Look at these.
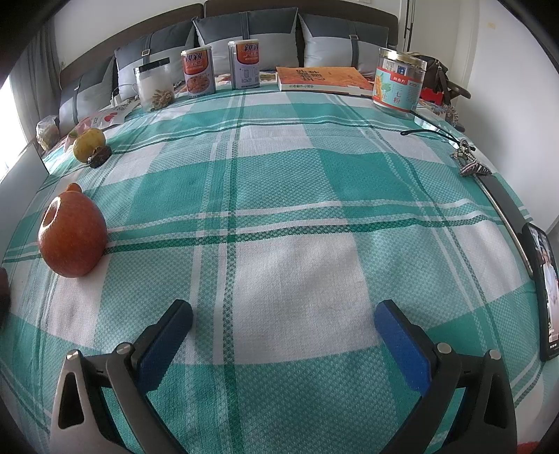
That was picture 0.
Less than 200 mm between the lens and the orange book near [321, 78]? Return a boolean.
False

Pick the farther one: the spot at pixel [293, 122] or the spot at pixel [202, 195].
spot at pixel [293, 122]

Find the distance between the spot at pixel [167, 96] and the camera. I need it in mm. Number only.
342

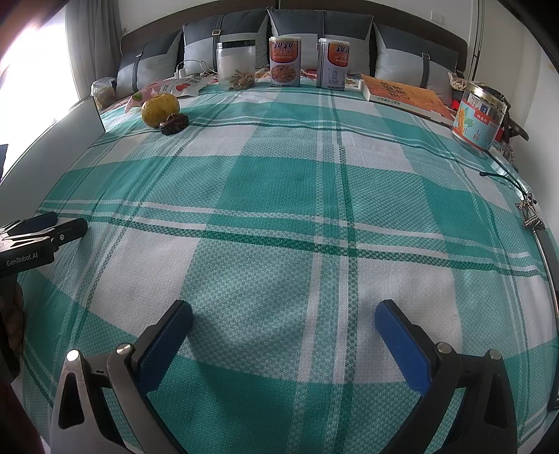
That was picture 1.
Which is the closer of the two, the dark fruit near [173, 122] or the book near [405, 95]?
dark fruit

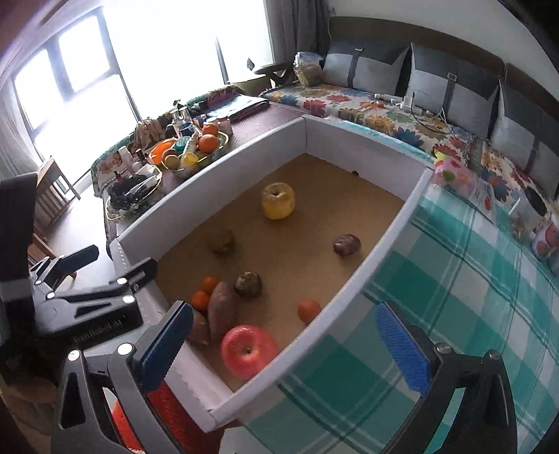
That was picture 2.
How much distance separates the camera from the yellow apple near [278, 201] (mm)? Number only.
340

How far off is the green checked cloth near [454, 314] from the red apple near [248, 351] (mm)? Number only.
307

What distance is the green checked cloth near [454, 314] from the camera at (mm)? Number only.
241

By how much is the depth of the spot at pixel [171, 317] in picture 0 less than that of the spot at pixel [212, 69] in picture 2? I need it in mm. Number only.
2112

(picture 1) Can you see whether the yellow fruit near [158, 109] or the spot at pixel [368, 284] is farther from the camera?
yellow fruit near [158, 109]

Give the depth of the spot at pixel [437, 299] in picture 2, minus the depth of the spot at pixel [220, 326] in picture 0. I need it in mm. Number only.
160

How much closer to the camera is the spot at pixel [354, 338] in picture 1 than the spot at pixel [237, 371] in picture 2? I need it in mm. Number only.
106

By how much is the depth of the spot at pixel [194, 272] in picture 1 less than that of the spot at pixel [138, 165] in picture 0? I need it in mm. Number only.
79

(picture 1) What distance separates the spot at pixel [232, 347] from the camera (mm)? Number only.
96

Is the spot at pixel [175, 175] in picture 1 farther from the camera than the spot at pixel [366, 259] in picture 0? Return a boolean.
True

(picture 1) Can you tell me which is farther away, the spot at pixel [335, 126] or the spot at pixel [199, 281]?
spot at pixel [335, 126]

